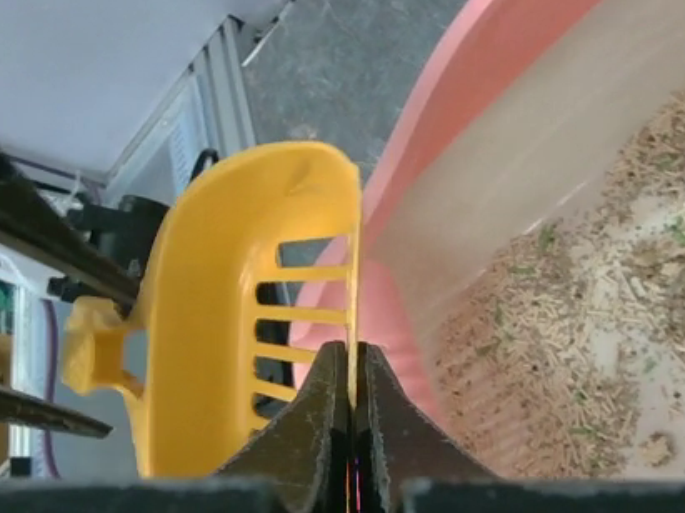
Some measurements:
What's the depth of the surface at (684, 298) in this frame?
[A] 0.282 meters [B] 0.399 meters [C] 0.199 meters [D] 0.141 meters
[A] 0.282 meters
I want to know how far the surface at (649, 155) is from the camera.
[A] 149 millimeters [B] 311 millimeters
[B] 311 millimeters
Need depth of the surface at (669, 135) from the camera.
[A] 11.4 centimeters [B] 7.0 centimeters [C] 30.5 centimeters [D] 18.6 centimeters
[C] 30.5 centimeters
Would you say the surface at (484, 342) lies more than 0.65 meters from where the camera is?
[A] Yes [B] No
[B] No
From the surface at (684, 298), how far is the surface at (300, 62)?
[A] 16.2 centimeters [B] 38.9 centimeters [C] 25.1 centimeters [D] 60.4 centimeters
[B] 38.9 centimeters
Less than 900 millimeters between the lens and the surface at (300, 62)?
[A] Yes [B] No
[A] Yes
